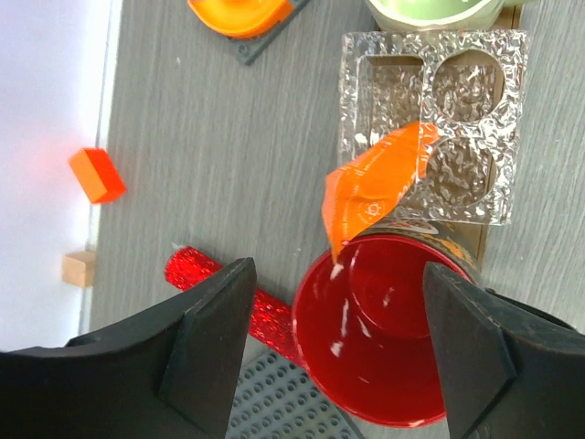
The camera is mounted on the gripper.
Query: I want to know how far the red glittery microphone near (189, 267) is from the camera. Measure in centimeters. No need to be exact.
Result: Around 36 centimeters.
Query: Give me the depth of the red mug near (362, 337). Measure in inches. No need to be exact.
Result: Around 11 inches.
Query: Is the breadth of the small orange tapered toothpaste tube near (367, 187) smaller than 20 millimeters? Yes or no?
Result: no
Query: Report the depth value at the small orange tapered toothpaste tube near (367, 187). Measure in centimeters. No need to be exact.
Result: The small orange tapered toothpaste tube near (367, 187) sits about 19 centimeters away.
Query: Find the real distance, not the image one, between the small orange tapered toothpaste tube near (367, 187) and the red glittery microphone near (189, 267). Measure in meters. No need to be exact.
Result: Best guess: 0.23 meters.
